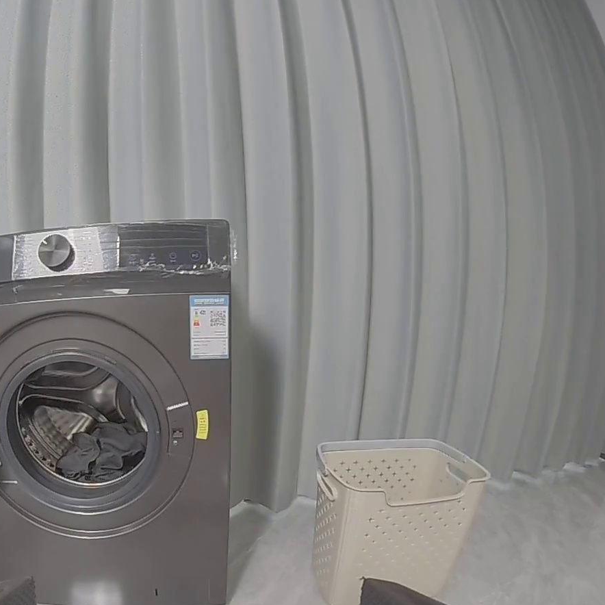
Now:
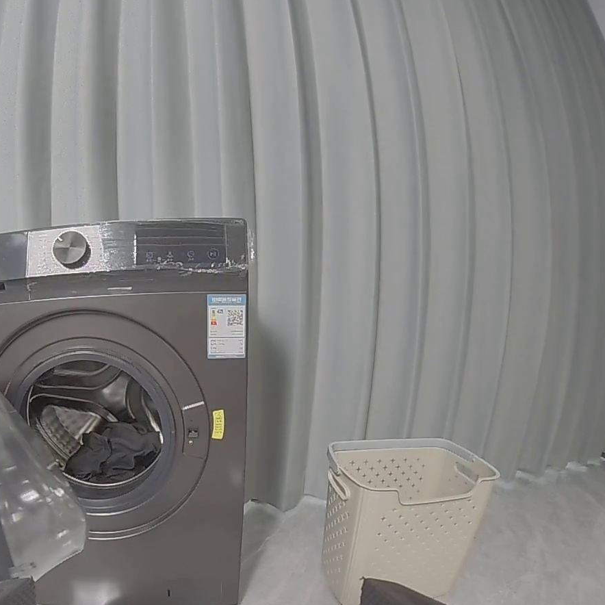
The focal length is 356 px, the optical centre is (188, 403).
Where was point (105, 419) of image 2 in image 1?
[96, 420]
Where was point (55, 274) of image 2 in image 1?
[40, 277]
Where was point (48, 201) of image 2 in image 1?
[40, 204]
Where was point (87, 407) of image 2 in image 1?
[78, 408]
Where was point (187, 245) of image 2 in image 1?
[169, 247]
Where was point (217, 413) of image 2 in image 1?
[201, 413]
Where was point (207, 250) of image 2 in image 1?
[189, 252]
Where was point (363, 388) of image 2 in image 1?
[354, 388]
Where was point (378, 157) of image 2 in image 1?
[369, 157]
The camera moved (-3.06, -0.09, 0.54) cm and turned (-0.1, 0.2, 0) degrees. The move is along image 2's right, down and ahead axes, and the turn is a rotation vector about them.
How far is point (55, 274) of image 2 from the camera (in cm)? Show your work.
Match in image 1: (40, 277)
Lens distortion: too large to triangulate
Depth: about 55.7 cm
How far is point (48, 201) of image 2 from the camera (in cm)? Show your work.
Match in image 1: (40, 204)
Lens distortion: too large to triangulate
Depth: about 95.9 cm
